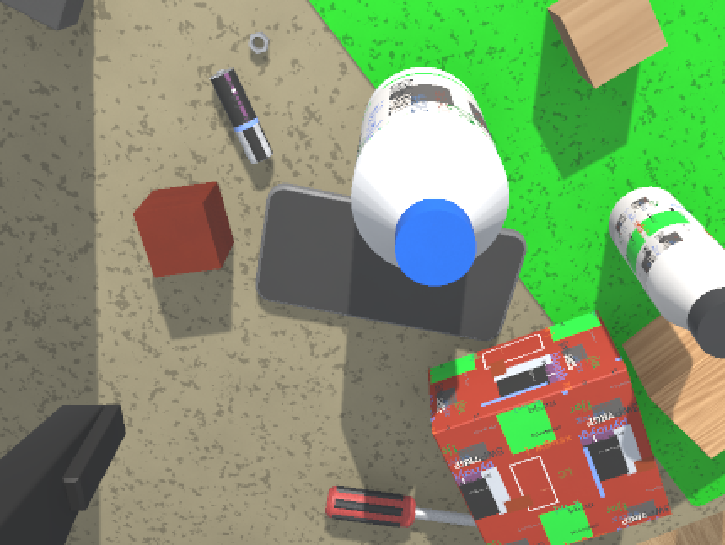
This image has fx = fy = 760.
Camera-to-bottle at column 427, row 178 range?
294 mm

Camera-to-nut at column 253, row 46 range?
418 mm

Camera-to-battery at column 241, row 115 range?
423 mm

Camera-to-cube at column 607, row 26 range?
370 mm

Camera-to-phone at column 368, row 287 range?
468 mm

